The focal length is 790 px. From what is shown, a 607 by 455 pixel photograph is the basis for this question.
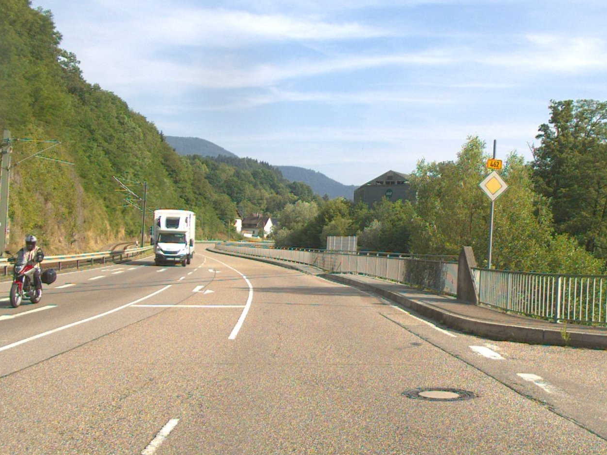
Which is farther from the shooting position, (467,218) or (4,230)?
(4,230)

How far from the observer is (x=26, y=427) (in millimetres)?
6940

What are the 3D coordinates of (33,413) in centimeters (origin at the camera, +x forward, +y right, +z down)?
(750, -250, 165)

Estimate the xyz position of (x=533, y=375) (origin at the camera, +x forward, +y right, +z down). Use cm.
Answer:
(967, 288, 178)

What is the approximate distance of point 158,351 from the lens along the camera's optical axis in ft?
40.0

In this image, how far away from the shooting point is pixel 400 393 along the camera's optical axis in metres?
8.52

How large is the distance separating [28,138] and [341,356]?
2264 inches

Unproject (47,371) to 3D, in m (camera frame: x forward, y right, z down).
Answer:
(10.22, -3.23, 1.74)

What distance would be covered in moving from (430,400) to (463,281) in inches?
532

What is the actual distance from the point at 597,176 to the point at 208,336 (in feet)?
216

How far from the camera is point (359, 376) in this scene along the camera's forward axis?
9680 mm

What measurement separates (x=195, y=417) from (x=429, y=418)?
213cm

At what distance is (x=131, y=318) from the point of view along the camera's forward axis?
18.0 m

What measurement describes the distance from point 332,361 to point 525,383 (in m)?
2.89

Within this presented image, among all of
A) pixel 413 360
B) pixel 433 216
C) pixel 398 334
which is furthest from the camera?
pixel 433 216

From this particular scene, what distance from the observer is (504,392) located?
861 centimetres

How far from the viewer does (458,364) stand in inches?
422

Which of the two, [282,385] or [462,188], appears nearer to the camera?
[282,385]

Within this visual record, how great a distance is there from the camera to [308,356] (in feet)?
37.8

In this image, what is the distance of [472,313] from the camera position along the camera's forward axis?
17.4 meters

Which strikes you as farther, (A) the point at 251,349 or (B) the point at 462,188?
(B) the point at 462,188

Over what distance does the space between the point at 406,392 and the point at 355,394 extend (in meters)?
0.59

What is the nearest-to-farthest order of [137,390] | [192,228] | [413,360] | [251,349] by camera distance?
[137,390]
[413,360]
[251,349]
[192,228]
